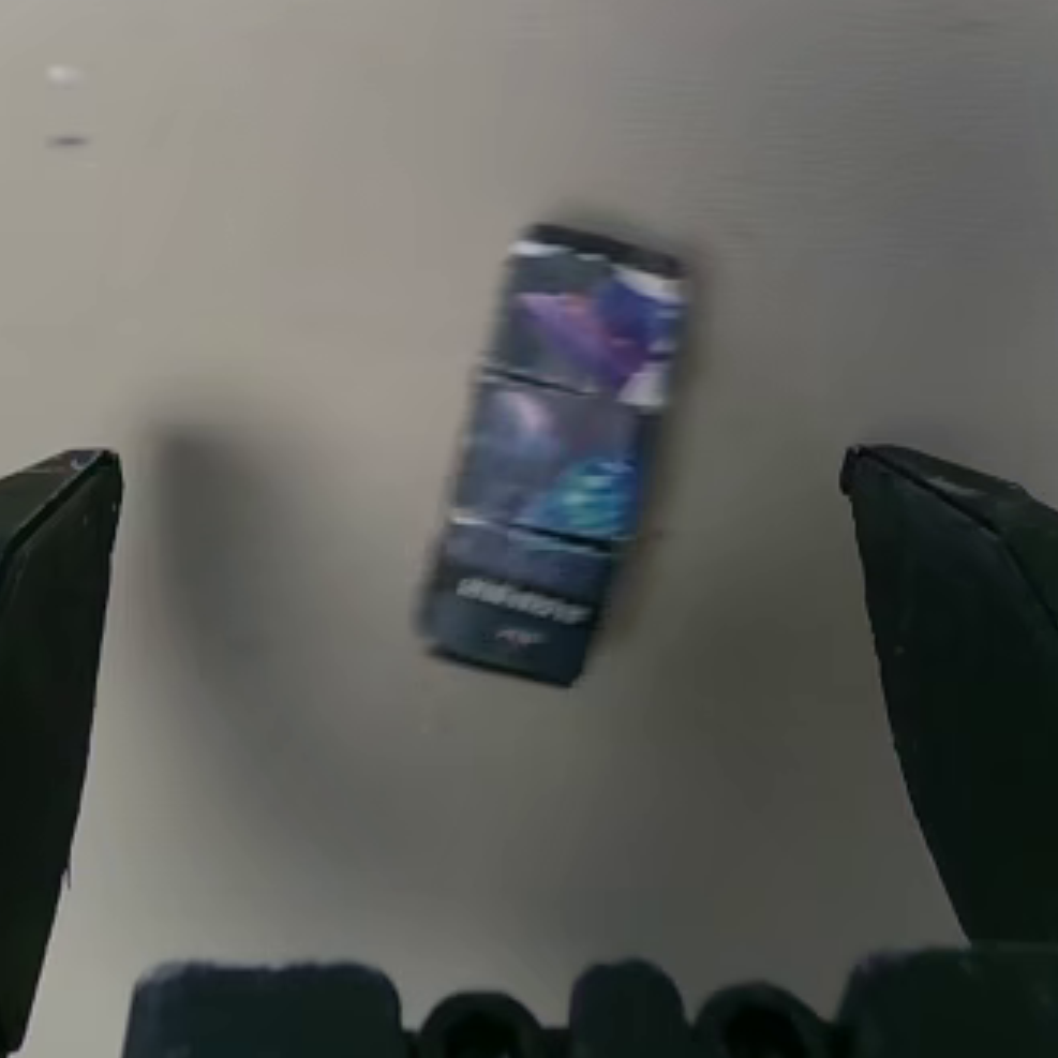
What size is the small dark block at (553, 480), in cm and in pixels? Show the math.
Real size: about 4.2 cm
Edges: (506, 672), (613, 235)
Size in pixels = sqrt((613 - 506)^2 + (672 - 235)^2) = 450 px
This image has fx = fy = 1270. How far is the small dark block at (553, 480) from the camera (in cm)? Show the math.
Distance = focal length * real size / size in pixels = 1270 * 4.2 / 450 = 11.9 cm
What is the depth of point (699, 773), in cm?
13.2
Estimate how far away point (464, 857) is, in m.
0.13
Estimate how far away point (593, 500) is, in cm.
11.6
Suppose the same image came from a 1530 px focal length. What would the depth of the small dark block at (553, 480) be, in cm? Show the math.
Distance = focal length * real size / size in pixels = 1530 * 4.2 / 450 = 14.3 cm
